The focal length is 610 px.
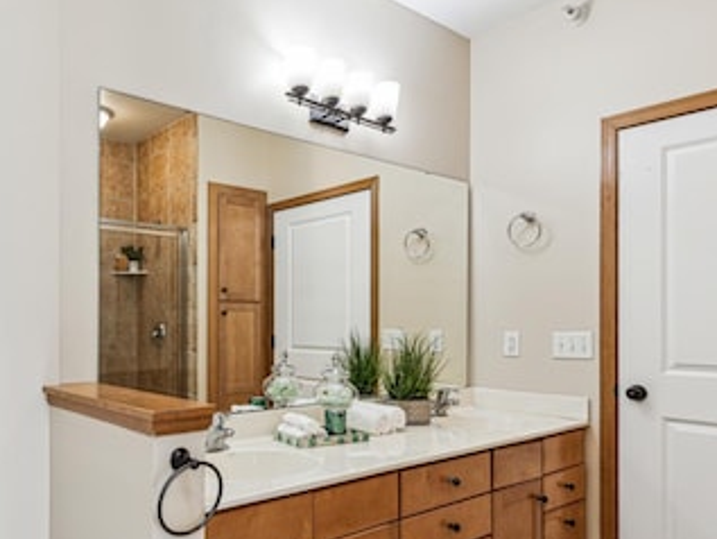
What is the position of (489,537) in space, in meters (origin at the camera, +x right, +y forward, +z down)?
(0.44, 2.24, 0.95)

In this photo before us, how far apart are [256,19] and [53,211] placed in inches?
43.6

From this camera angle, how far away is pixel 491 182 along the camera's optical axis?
326 cm

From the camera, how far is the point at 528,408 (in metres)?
3.03

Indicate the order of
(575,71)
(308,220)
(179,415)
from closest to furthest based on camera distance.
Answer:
(179,415) → (308,220) → (575,71)

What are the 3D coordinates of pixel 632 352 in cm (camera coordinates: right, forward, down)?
(109, 281, 36)

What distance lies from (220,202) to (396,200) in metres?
0.98

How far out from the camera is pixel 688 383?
2.69 m

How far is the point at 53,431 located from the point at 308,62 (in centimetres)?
165

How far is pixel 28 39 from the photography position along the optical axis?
1.62 metres

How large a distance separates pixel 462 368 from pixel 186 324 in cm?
160

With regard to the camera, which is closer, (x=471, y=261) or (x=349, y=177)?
(x=349, y=177)

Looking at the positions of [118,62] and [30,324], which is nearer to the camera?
[30,324]

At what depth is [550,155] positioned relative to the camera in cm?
310

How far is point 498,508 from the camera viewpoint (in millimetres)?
2296

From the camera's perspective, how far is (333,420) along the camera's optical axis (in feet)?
7.41

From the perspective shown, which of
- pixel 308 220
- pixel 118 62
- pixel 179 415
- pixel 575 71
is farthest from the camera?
pixel 575 71

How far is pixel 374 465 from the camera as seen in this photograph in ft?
5.91

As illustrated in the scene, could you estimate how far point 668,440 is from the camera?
8.91 feet

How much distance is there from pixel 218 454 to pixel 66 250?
32.0 inches

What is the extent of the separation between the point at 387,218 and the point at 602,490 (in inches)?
58.3

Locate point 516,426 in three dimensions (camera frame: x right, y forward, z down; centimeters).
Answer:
(63, 270, 67)

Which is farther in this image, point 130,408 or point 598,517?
point 598,517
